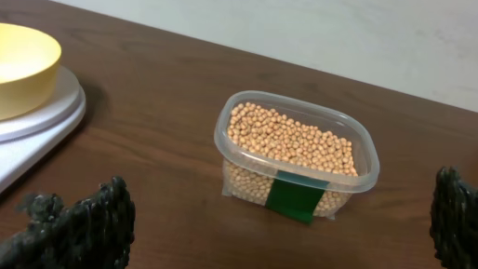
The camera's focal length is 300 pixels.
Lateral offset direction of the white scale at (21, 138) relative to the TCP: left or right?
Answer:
left
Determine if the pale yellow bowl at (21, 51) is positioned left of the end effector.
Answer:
yes
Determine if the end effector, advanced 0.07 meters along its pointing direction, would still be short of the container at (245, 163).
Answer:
yes
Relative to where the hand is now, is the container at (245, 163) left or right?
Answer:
left
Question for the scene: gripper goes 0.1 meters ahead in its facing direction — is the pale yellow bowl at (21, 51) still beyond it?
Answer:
yes
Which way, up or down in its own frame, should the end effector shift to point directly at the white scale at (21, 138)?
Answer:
down
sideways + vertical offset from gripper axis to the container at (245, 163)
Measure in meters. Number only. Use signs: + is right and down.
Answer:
[-0.027, 0.081]
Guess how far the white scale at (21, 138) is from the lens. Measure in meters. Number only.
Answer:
0.266
